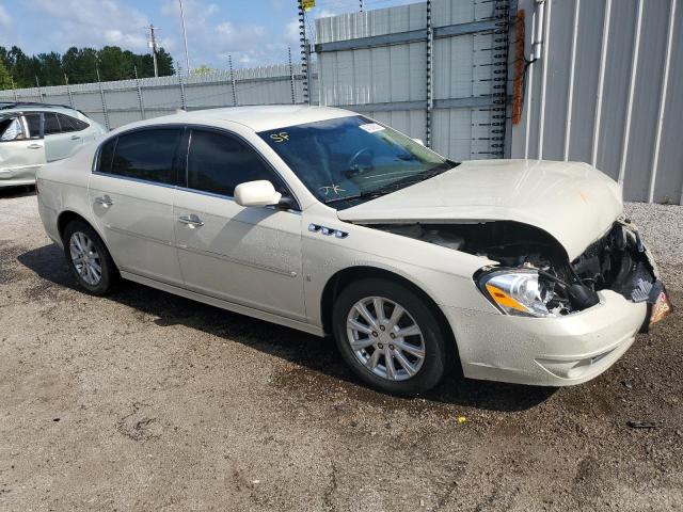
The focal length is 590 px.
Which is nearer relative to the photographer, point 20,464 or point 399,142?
point 20,464

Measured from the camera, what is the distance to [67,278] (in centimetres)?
617

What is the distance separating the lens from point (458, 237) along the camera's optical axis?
11.1ft

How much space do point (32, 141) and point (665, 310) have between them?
11.2m

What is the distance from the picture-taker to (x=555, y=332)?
114 inches

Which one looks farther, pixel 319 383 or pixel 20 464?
pixel 319 383

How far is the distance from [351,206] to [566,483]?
6.23ft

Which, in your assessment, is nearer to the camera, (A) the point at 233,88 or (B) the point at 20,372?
(B) the point at 20,372

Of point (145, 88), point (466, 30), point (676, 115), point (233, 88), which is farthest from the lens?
point (145, 88)

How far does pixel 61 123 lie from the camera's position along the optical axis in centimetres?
1176

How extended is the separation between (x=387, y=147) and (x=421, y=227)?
128 cm

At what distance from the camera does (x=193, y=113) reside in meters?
4.81

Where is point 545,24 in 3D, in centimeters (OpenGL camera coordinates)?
(263, 299, -759)

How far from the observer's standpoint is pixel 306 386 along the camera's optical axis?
12.1 ft

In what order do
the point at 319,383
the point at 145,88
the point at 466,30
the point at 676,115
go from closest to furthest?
the point at 319,383 < the point at 676,115 < the point at 466,30 < the point at 145,88

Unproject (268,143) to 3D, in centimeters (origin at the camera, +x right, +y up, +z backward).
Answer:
(-49, 76, -398)

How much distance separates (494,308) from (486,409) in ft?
2.31

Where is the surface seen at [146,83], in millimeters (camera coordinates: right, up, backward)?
(-6522, 5772, -19719)

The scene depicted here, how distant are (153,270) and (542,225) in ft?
10.1

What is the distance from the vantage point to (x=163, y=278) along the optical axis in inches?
184

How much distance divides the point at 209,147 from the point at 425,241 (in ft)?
6.21

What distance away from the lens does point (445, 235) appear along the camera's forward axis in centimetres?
340

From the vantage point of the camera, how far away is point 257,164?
156 inches
